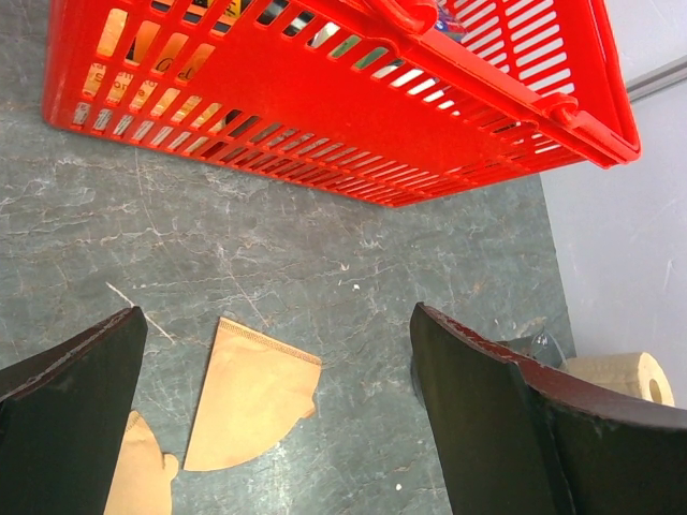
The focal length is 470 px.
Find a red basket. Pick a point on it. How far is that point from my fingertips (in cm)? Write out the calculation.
Where the fingertips would meet: pixel (277, 316), depth ≈ 14.9 cm
Red basket: pixel (388, 115), depth ≈ 31.3 cm
Ahead = object depth - fingertip depth = 31.3 - 14.9 = 16.4 cm
Right of the fingertips ≈ 7.3 cm
Down from the fingertips ≈ -11.6 cm
Straight-line distance = sqrt(ahead^2 + right^2 + down^2) = sqrt(16.4^2 + 7.3^2 + (-11.6)^2) = 21.4 cm
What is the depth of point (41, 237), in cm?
31.9
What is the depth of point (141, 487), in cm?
31.6
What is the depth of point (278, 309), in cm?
42.4
